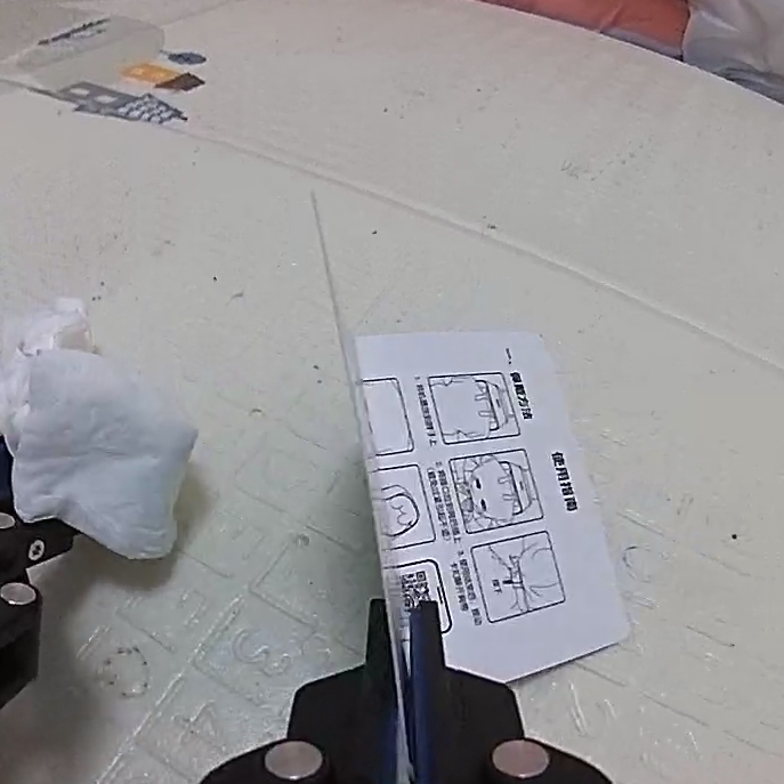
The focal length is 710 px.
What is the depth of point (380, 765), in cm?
8.4
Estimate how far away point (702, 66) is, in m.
0.516
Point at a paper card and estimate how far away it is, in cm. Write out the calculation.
Position in the image: (485, 502)
Edge pixels: (435, 333), (524, 676)
Size in pixels = √((524 − 435)² + (676 − 333)²) = 354 px
True size ≈ 8.5 cm
Depth = focal length × true size / size in pixels = 710 × 8.5 / 354 = 17.0 cm
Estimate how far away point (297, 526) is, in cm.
19.0
